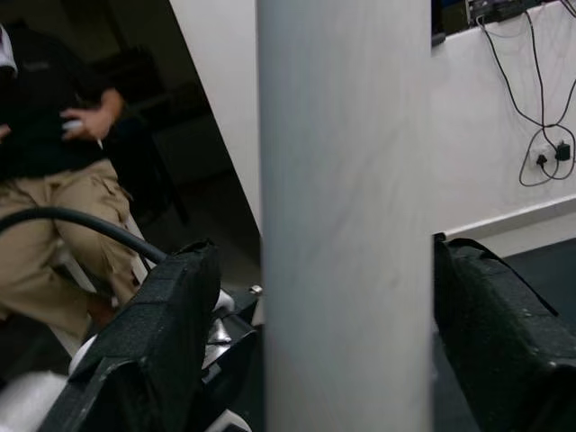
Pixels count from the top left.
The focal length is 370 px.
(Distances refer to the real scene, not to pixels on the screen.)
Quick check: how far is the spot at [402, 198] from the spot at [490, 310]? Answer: 2.7 centimetres
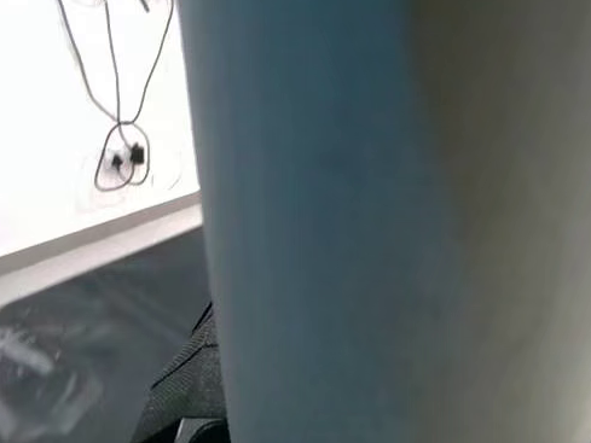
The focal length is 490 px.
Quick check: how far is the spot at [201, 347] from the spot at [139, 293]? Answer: 34.0 centimetres
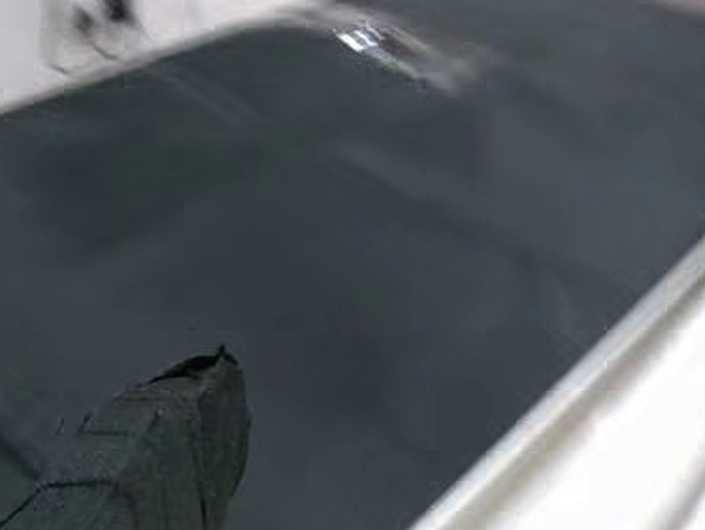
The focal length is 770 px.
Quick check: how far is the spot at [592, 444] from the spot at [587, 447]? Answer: 0.2 centimetres
